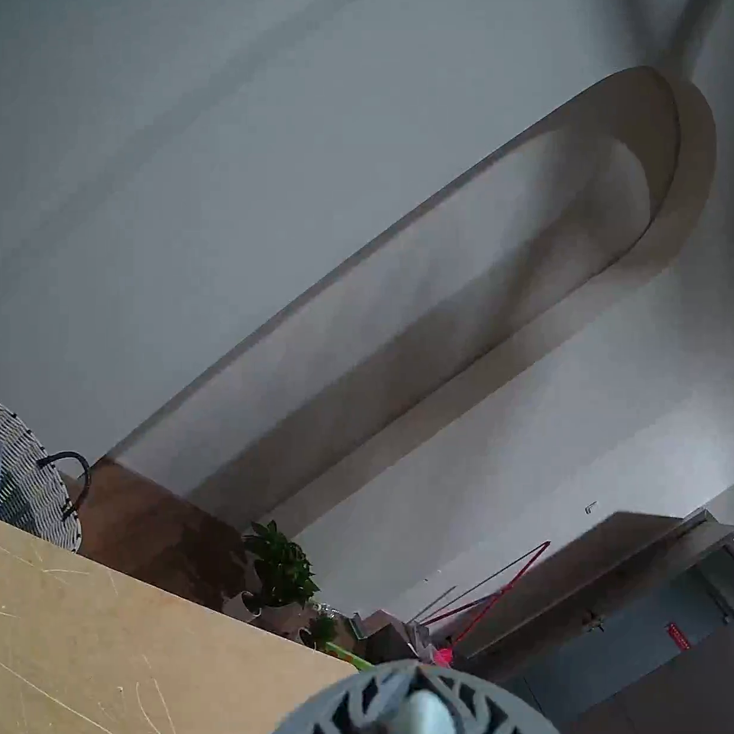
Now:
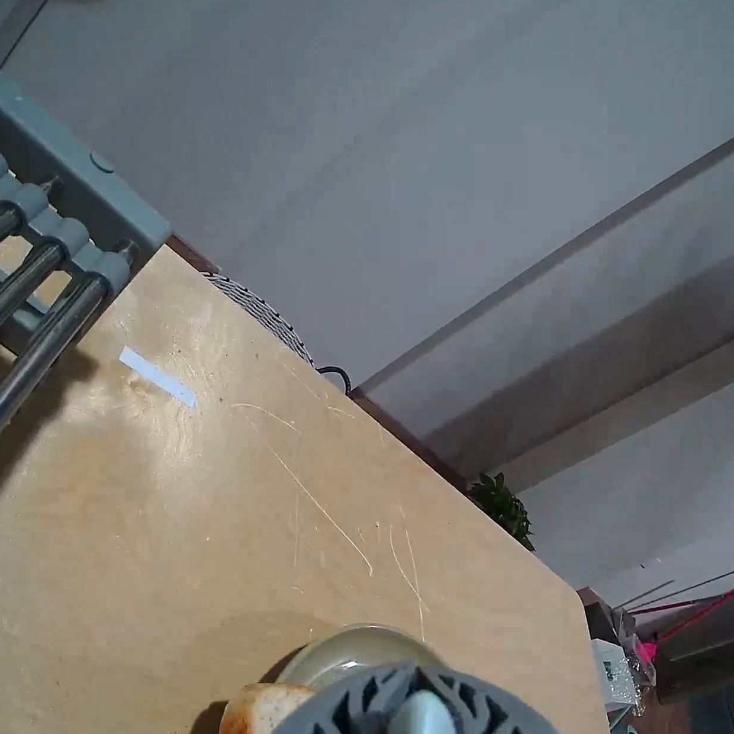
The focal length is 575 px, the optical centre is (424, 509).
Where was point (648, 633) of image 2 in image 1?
[442, 639]
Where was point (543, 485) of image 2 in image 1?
[317, 524]
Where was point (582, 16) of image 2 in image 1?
[294, 71]
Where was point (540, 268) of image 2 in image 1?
[279, 316]
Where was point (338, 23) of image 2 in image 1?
[43, 81]
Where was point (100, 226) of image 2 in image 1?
out of view
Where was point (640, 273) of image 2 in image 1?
[377, 313]
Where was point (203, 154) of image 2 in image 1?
out of view
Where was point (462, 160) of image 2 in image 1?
[183, 217]
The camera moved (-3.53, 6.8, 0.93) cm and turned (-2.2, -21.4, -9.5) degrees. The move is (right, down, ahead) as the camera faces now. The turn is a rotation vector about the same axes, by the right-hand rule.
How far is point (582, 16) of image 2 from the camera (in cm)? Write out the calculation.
In image 1: (294, 71)
Lens distortion: too large to triangulate
Estimated depth ~ 106.6 cm
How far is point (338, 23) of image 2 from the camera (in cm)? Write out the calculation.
In image 1: (43, 81)
Lens distortion: too large to triangulate
Estimated depth ~ 119.7 cm
